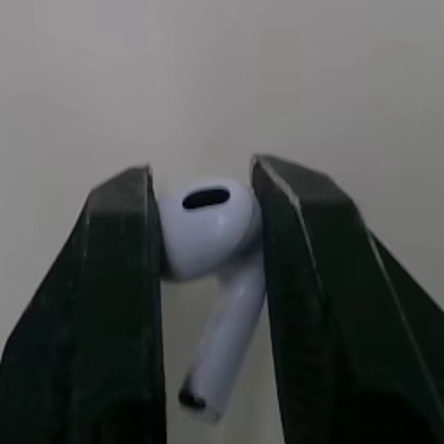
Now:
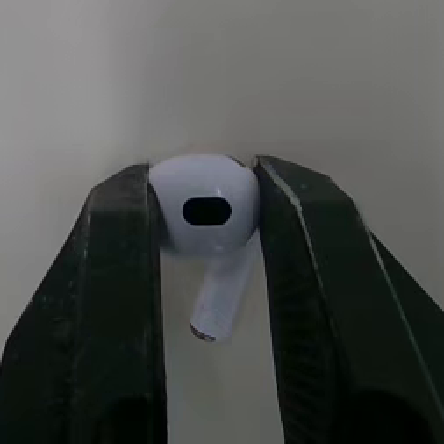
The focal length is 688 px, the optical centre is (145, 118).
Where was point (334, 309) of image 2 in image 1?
on the gripper
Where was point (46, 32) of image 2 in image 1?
hidden
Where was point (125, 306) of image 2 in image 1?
on the gripper
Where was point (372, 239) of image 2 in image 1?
on the gripper
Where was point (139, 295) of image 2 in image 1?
on the gripper
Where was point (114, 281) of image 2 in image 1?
on the gripper
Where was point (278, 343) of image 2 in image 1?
on the gripper
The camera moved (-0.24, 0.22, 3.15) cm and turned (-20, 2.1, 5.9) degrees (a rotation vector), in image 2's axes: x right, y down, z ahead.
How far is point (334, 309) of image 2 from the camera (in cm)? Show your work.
In image 1: it moves with the camera, so can't triangulate
Depth by eye ≈ 6.6 cm
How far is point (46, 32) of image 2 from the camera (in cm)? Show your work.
In image 1: hidden, so can't triangulate
Depth by eye ≈ 10.1 cm
